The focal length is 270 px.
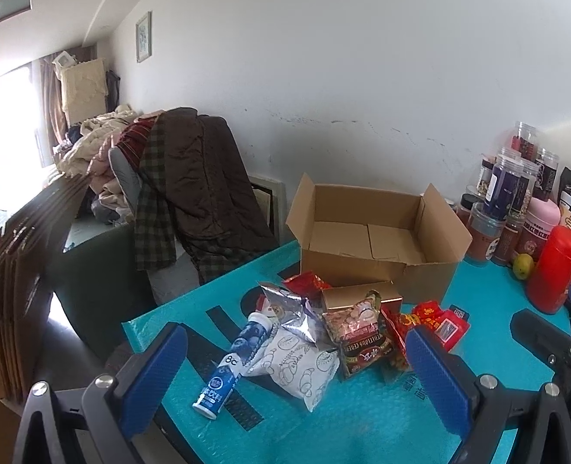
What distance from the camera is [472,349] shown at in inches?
11.20

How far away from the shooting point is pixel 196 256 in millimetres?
872

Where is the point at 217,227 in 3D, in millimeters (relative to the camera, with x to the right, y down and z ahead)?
(-234, -18, 897)

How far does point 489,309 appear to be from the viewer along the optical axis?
0.345 m

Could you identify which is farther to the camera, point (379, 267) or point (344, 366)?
point (379, 267)

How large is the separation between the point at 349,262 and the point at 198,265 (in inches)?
25.18

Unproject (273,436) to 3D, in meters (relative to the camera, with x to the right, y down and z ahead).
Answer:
(-0.014, 0.210, 0.215)

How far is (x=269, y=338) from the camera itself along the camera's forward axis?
30.8 cm

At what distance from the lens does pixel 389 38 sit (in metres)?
0.550

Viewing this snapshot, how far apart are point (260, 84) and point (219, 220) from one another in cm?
55.3

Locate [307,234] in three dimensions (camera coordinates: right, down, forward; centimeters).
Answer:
(3.4, 0.3, 41.4)

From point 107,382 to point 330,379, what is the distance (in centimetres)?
24.8

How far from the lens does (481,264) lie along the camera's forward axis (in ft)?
1.439

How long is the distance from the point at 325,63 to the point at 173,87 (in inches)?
42.65

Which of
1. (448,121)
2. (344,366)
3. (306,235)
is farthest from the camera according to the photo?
(448,121)

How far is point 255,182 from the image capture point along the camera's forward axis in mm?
1149

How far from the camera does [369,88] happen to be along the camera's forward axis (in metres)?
0.665

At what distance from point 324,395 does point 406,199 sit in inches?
16.80

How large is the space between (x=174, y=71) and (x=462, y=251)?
5.462 feet

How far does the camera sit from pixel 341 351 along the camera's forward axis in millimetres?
278

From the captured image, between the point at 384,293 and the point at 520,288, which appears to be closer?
the point at 384,293

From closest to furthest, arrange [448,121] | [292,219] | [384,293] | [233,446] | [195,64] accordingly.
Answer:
[233,446], [384,293], [292,219], [448,121], [195,64]

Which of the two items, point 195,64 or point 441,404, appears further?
point 195,64
